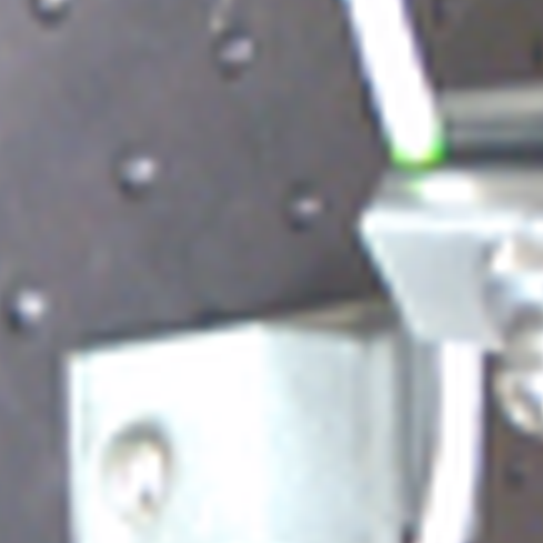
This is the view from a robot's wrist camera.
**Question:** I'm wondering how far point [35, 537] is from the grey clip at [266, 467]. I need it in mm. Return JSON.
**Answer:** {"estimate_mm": 41}

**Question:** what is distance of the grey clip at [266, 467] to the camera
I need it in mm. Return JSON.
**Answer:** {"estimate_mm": 176}

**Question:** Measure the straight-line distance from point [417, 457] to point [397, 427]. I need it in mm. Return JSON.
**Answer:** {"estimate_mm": 10}

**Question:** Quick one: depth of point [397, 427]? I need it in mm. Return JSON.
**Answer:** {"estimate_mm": 164}

